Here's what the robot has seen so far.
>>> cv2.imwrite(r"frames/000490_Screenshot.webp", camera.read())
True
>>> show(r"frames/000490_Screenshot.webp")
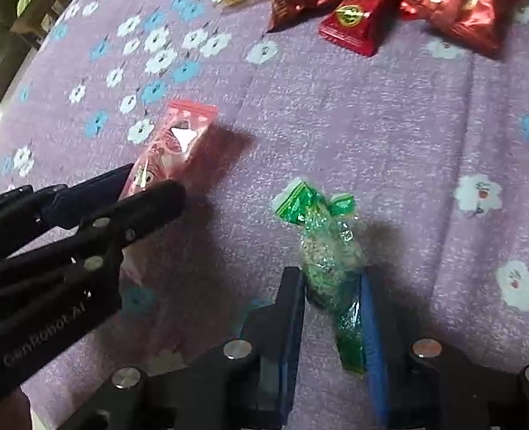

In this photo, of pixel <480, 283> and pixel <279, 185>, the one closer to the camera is pixel <480, 283>.
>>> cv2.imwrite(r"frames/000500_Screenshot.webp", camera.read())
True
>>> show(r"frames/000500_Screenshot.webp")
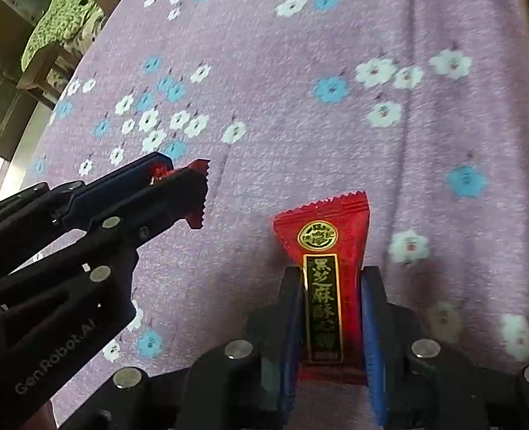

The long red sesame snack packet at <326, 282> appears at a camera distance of 11.3 centimeters.
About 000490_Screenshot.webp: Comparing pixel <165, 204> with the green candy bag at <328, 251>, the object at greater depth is pixel <165, 204>.
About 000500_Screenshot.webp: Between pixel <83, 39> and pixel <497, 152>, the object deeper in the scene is pixel <83, 39>.
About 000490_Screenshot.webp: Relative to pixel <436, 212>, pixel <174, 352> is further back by 3.3 centimeters.
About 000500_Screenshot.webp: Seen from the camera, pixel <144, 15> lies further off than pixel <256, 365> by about 30.8 centimeters.
